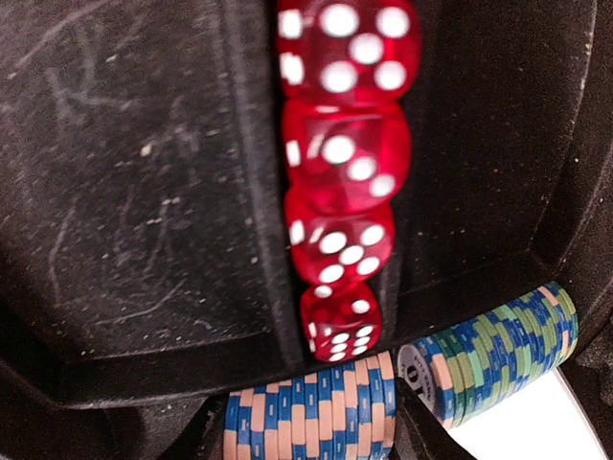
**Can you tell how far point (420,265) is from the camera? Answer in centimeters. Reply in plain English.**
In camera coordinates, point (420,265) has a depth of 8.7 cm.

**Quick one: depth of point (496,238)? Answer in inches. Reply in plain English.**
From the lens, point (496,238) is about 3.6 in away.

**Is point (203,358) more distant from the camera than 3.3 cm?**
yep

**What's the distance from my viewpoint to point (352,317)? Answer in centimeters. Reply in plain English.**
Relative to the camera, point (352,317) sits at a depth of 6.9 cm.

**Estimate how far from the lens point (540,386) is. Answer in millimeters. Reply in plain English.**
The estimated depth of point (540,386) from the camera is 144 mm.

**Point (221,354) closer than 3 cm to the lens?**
nope

